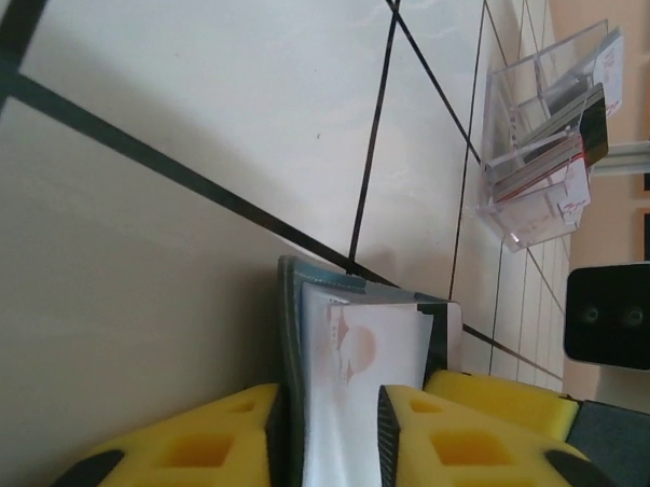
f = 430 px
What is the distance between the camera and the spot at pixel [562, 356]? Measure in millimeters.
The spot at pixel [562, 356] sits about 670 millimeters away.
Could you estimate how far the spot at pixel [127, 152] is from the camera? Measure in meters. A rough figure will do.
I'd say 0.07 meters.
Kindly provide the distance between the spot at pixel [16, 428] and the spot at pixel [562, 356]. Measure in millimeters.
I'd say 757 millimeters.
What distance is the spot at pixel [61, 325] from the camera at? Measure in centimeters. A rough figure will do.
7 centimeters.
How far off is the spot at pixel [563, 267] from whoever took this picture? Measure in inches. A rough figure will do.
Close to 26 inches.
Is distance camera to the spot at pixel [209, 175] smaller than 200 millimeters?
yep
